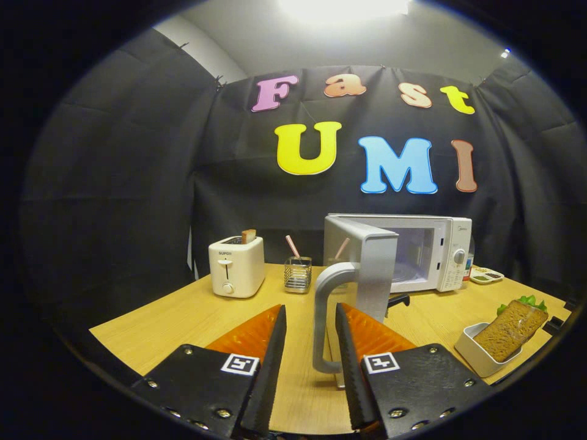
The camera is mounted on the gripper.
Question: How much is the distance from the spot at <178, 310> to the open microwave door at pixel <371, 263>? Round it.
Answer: about 0.48 m

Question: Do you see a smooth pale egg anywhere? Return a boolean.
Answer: false

